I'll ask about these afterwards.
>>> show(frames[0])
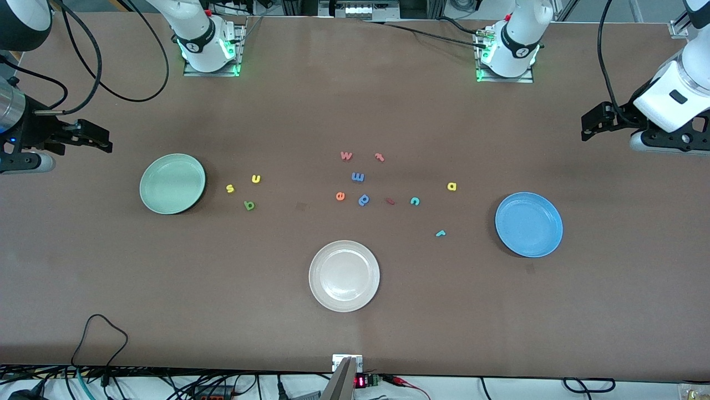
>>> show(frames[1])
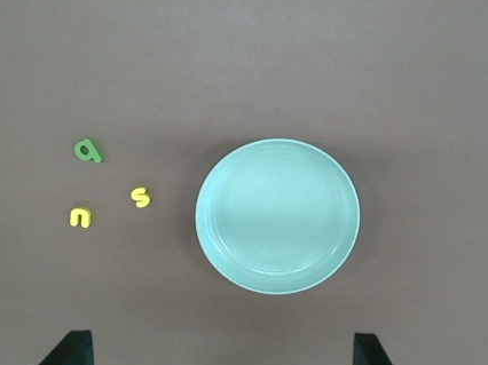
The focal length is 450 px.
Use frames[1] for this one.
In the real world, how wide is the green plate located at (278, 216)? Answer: ~200 mm.
